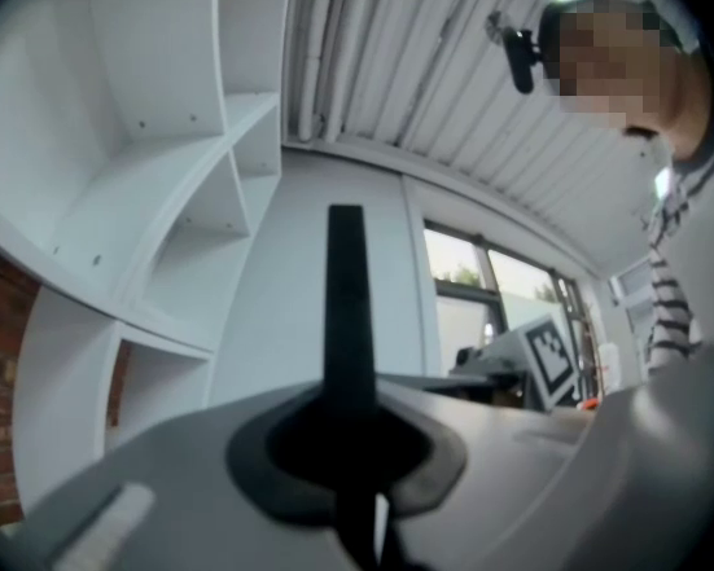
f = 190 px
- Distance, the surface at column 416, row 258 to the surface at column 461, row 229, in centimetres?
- I get 112.9 centimetres.
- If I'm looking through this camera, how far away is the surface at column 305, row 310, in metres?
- Its depth is about 0.772 metres.
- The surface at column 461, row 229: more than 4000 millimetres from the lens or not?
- no
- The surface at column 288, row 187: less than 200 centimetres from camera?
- yes
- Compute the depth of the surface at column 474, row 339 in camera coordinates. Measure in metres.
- It's 1.488 metres away.
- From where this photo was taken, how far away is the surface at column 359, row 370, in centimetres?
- 6.6 centimetres, roughly.
